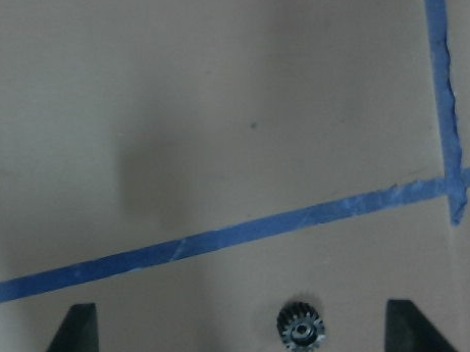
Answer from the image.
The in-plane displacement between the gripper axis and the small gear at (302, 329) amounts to 3.1 cm to the right and 2.6 cm down.
